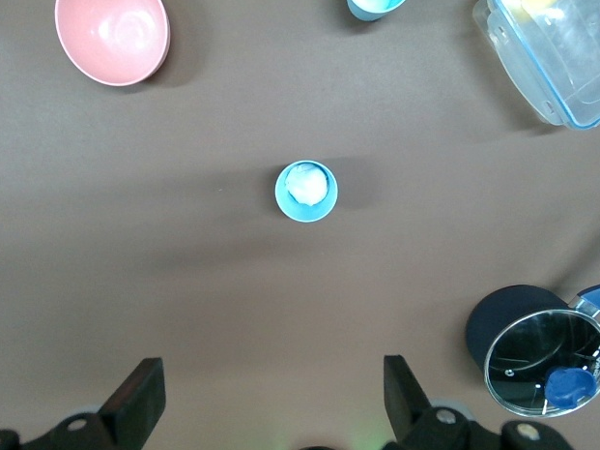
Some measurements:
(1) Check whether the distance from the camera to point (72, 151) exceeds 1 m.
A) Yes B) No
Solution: B)
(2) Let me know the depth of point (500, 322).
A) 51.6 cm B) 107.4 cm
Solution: A)
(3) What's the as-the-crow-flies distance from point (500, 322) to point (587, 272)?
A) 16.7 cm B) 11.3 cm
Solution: A)
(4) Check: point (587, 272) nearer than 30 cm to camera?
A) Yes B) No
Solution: B)
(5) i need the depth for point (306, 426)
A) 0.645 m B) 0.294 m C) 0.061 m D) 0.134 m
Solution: A)
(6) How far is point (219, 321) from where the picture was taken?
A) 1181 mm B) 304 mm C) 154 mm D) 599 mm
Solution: D)
